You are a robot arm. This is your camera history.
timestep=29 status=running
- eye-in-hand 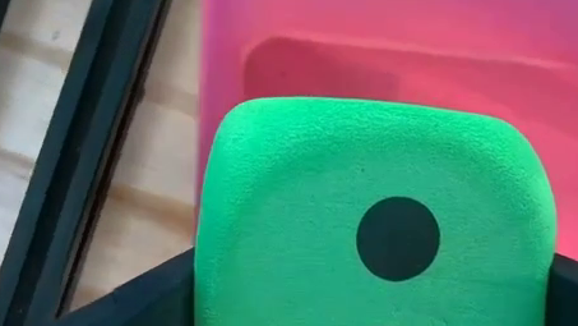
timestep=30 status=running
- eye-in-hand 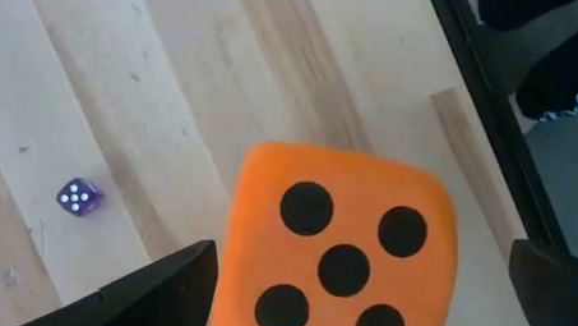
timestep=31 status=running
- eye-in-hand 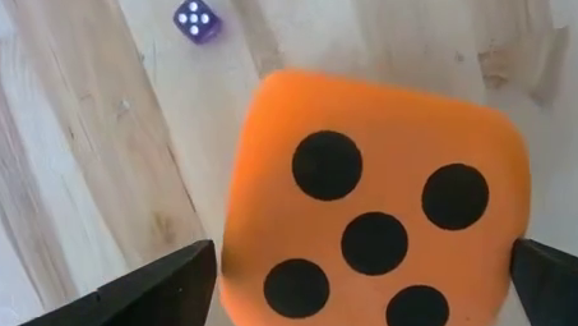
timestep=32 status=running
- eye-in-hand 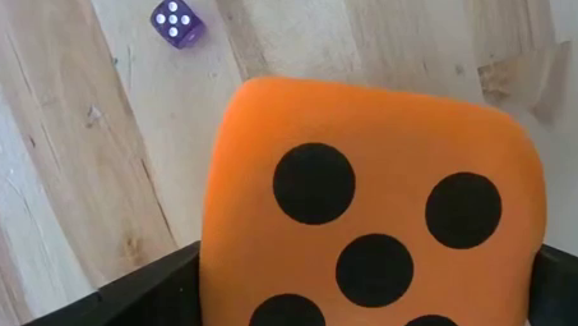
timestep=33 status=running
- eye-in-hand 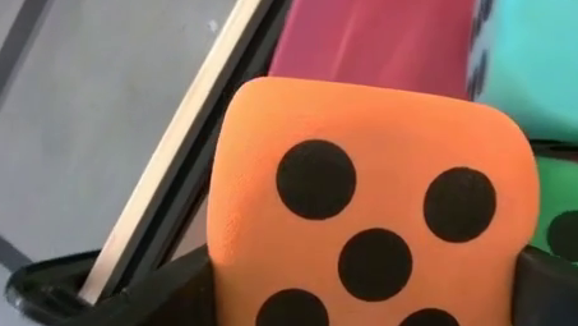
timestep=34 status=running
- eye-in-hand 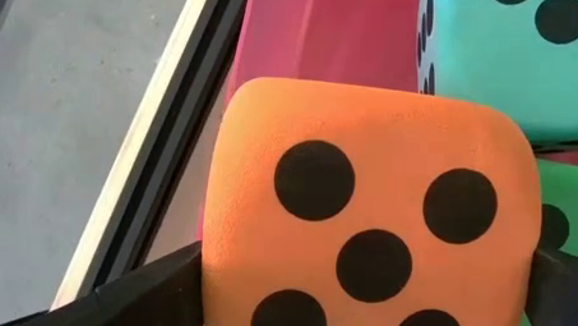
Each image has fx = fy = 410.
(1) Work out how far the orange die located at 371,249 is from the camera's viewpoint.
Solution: approx. 8.9 cm
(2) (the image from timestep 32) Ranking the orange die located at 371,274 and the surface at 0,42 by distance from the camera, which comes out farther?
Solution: the surface at 0,42
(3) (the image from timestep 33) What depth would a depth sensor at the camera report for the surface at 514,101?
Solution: approx. 13.3 cm
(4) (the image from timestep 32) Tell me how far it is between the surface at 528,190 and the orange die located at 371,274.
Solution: approx. 4.0 cm
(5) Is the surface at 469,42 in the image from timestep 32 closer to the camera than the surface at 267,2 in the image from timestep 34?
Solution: yes
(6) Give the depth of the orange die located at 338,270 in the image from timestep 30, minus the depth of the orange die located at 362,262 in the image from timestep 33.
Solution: 3.7 cm
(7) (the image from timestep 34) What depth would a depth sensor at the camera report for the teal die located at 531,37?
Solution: approx. 11.0 cm
